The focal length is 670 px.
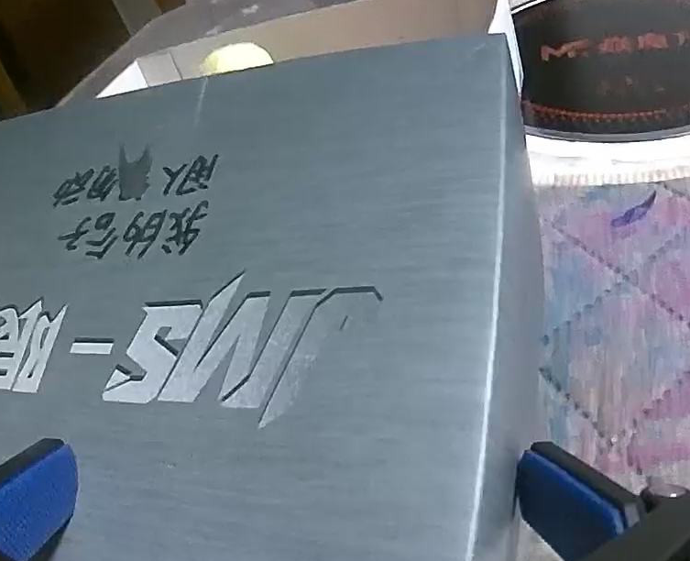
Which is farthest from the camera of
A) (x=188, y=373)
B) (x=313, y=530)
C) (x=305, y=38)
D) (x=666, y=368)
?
(x=305, y=38)

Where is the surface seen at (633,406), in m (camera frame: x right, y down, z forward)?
(0.098, 0.043, 0.214)

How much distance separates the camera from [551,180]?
1.045 feet

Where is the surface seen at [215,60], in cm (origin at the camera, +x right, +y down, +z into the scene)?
(-7.7, -13.3, 39.0)

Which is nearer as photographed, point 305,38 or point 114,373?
point 114,373

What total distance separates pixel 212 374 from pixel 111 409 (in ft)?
0.076

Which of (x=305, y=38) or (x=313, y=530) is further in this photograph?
(x=305, y=38)

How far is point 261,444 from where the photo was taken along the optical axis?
115 millimetres

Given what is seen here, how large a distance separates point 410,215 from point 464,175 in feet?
0.048

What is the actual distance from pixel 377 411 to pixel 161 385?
4.3cm

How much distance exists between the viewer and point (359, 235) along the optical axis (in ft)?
0.424

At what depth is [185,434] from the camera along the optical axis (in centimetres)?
12.0

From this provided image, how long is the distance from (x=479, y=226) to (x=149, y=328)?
2.69 inches

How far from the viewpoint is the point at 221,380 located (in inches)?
4.86

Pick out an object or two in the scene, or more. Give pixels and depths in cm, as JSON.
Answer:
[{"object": "lid", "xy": [204, 289], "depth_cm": 13.4}, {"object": "round induction cooker", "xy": [662, 78], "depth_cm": 35.8}]

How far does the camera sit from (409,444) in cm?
10.8

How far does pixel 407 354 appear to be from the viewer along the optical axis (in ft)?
0.381

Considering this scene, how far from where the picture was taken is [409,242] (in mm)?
126
